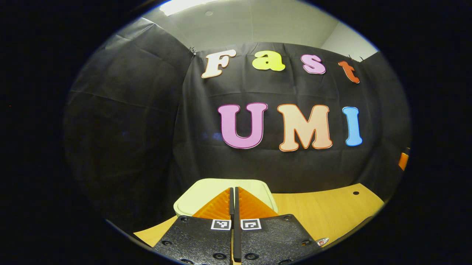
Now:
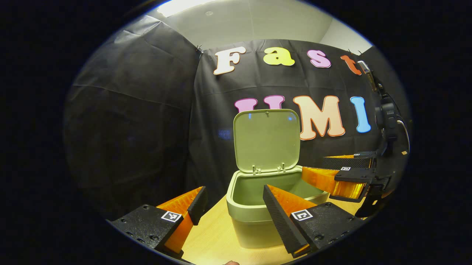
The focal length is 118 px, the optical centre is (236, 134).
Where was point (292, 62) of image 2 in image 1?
[283, 67]
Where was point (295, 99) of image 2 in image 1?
[279, 107]
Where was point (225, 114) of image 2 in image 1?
[209, 119]
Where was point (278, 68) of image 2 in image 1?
[266, 73]
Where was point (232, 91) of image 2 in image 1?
[217, 96]
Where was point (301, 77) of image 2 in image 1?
[290, 83]
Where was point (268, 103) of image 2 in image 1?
[250, 111]
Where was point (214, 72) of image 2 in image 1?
[202, 75]
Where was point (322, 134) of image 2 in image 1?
[306, 146]
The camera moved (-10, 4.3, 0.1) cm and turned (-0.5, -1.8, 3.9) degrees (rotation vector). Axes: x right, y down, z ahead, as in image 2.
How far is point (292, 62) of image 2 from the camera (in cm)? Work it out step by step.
Same point in image 1: (283, 67)
Lens distortion: too large to triangulate
Depth ≈ 62.8 cm
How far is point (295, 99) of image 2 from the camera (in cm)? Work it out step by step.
Same point in image 1: (279, 107)
Lens distortion: too large to triangulate
Depth ≈ 64.1 cm
